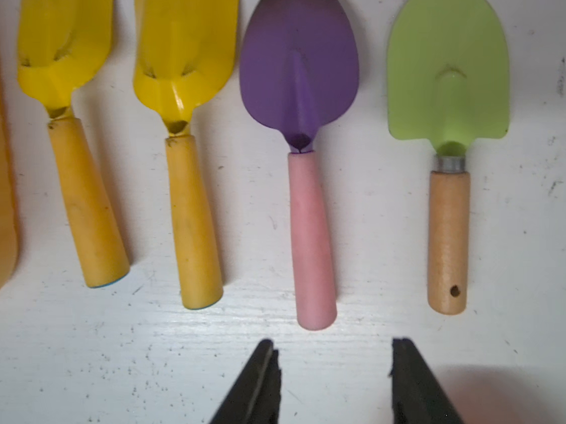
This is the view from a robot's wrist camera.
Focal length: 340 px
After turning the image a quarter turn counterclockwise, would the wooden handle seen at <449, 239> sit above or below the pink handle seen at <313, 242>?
above
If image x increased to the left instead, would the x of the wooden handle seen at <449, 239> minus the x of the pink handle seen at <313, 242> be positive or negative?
negative
